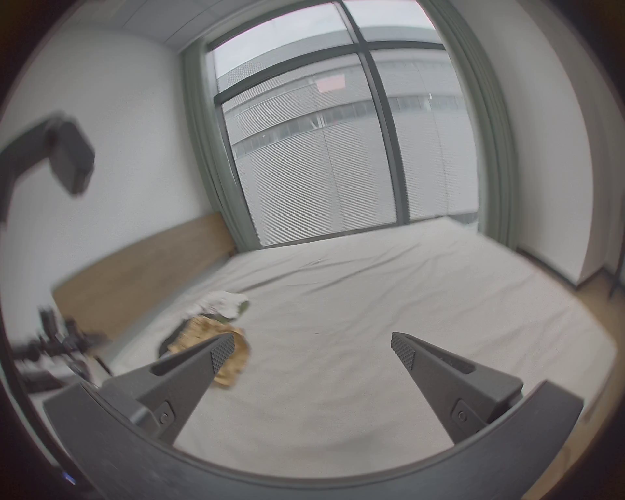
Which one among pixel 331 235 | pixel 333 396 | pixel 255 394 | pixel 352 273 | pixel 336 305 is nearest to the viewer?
pixel 333 396

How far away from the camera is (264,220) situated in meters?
1.627

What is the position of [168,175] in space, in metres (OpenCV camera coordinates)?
(-1.175, -0.617, 1.052)

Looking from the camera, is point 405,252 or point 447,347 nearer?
point 447,347

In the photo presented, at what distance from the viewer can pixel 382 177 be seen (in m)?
1.281

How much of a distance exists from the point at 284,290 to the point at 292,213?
3.015ft

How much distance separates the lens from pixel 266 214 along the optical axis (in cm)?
160.1

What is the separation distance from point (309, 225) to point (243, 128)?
1.165 meters

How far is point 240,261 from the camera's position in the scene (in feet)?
4.617

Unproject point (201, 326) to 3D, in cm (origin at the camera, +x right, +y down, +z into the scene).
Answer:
(-41.5, 28.2, 53.5)

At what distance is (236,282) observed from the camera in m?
1.020

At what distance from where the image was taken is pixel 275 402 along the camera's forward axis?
0.322 metres

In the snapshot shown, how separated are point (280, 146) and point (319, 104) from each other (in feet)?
1.640

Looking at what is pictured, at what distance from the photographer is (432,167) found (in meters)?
1.057

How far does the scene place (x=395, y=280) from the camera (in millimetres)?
642

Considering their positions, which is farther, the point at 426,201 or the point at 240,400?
the point at 426,201

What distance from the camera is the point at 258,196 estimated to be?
1555 mm

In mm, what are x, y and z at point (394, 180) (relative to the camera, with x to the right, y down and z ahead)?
(663, -568, 1214)

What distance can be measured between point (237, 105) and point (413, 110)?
1592 mm

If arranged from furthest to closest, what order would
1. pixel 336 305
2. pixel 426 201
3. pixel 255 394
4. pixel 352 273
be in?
pixel 426 201
pixel 352 273
pixel 336 305
pixel 255 394

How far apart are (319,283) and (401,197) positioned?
3.179ft

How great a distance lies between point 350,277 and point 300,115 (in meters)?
1.393

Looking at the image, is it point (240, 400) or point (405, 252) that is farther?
point (405, 252)
